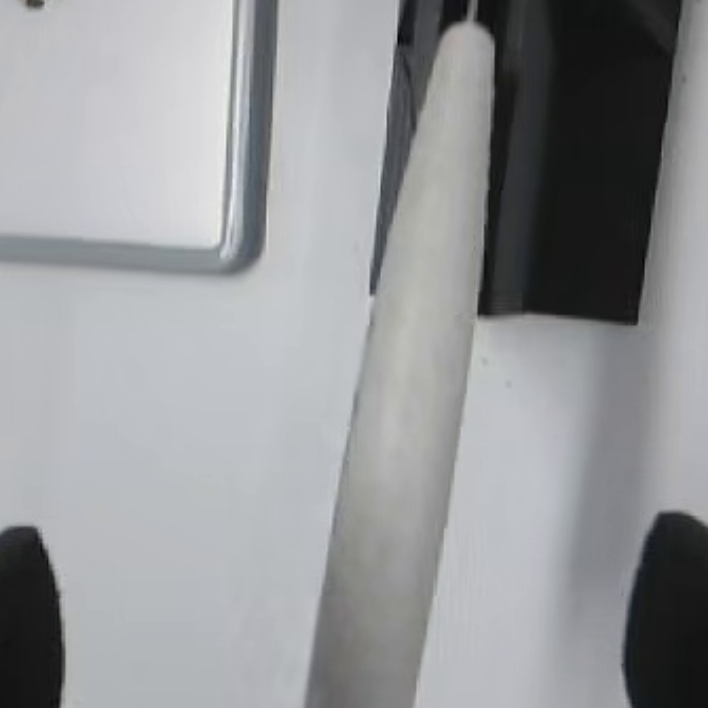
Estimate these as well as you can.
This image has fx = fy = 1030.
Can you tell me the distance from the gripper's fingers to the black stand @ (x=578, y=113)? Close to 0.201m.
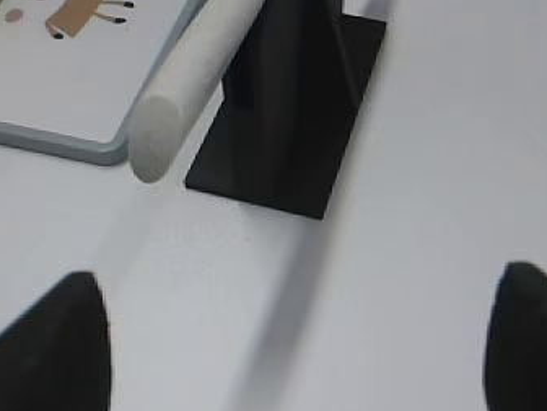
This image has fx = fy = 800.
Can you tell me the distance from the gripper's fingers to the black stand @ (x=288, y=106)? Close to 0.299m.
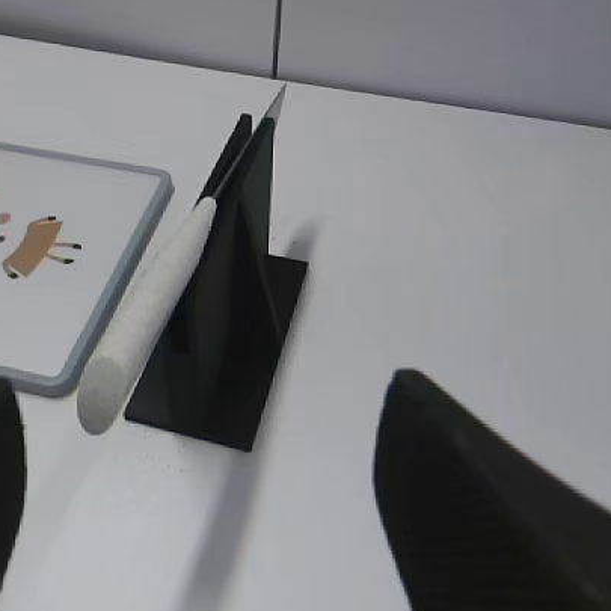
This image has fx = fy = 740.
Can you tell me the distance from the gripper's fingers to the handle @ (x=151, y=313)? Close to 0.180m.
